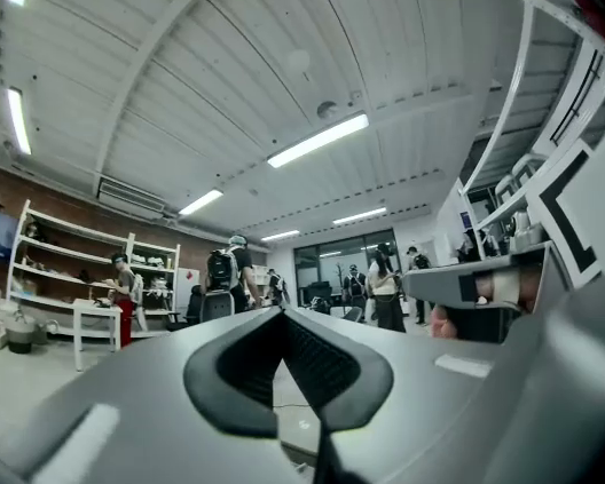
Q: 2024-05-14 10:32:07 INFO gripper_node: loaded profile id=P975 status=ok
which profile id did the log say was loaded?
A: P975
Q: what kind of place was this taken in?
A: an indoor workshop or lab
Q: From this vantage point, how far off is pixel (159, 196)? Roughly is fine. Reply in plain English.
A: 9 ft or so.
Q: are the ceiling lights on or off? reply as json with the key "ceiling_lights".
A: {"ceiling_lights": "on"}
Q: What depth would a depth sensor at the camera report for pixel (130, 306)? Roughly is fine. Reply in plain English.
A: It's about 5 ft away.
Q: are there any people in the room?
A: yes, several people are standing around the room.
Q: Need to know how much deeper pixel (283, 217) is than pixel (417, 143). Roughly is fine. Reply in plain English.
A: Depth difference is 8 ft.
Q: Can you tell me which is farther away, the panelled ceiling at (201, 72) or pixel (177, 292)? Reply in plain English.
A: It's pixel (177, 292).
